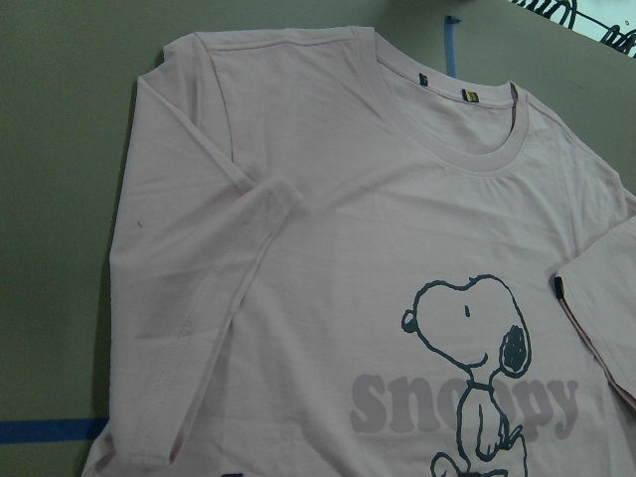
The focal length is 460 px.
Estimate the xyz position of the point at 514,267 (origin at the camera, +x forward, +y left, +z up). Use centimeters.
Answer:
(38.4, -16.3, -2.2)

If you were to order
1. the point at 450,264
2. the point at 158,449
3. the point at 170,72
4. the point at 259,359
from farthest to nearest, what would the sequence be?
the point at 450,264 → the point at 170,72 → the point at 259,359 → the point at 158,449

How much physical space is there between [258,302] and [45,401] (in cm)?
11.9

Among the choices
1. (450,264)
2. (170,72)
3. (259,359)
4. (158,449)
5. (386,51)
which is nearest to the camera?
(158,449)

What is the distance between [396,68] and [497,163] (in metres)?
0.123

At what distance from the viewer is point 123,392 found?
0.235 m

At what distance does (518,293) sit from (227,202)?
247 mm

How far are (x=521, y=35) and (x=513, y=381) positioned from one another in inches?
13.81

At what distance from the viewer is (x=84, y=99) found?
0.269 m

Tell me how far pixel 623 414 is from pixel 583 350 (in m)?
0.066

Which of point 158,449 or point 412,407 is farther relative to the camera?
point 412,407

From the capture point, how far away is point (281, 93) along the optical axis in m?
0.329

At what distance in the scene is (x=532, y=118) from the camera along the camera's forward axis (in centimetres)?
44.8

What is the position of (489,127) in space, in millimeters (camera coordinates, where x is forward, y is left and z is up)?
(418, -154, 103)

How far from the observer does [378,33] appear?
1.273 feet

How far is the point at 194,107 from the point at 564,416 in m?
0.360

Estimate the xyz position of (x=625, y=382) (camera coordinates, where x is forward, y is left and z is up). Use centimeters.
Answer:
(40.1, -26.8, -12.3)

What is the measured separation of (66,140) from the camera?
0.848ft

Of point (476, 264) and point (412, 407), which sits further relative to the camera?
point (476, 264)

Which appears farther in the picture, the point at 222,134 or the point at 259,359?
the point at 222,134

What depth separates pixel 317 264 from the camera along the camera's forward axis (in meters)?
0.306

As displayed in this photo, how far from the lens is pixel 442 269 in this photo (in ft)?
1.150

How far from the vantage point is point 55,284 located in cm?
23.7
